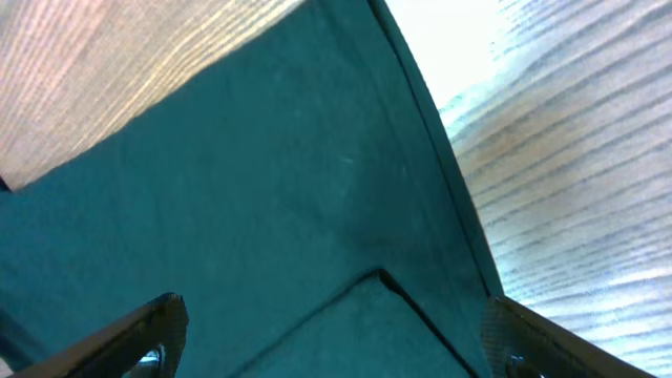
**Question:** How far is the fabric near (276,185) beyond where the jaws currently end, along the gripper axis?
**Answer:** 0.139 meters

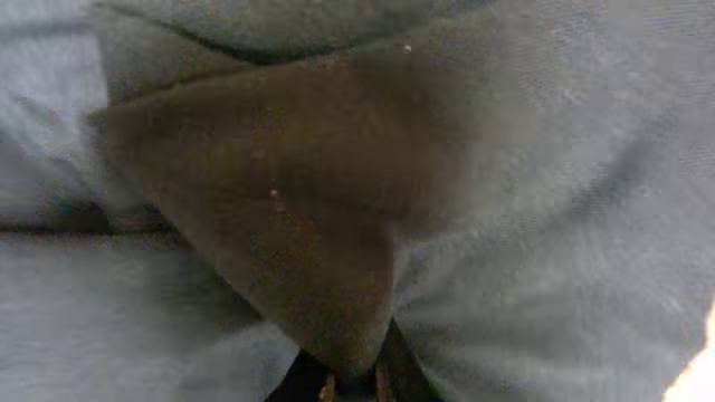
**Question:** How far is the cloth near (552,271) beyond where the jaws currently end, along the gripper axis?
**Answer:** 0.030 meters

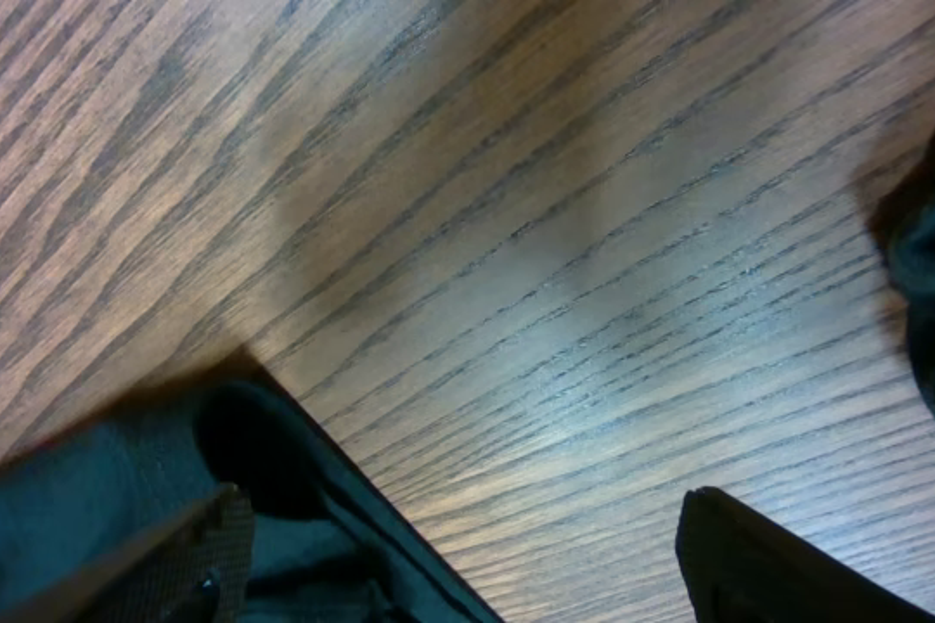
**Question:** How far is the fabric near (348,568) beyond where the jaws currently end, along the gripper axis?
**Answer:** 0.050 meters

